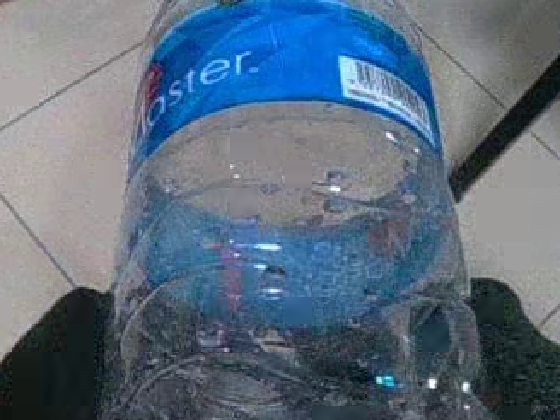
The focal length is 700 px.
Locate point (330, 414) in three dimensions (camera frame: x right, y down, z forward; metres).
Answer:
(0.005, 0.020, 0.069)

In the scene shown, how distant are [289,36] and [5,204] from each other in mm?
668

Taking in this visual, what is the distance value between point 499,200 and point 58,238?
19.43 inches

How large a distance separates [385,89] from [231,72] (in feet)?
0.070

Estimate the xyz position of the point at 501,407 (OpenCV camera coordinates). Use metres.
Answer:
(0.022, 0.020, 0.072)

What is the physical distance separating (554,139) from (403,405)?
87.7cm

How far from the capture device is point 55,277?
681mm

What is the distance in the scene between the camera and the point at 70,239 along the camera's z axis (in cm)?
70.1

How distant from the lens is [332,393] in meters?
0.070

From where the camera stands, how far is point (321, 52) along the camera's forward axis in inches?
3.87

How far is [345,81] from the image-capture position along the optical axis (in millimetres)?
96

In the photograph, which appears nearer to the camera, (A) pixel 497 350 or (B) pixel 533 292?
(A) pixel 497 350

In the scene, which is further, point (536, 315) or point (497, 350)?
point (536, 315)

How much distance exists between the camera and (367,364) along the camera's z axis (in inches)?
2.88

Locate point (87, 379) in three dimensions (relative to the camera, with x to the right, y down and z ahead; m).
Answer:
(-0.021, 0.019, 0.075)

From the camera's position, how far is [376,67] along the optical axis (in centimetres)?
10.1

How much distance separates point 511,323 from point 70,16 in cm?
81.6

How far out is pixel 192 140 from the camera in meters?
0.094

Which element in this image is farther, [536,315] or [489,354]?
[536,315]

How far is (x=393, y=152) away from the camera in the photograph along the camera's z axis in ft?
0.307
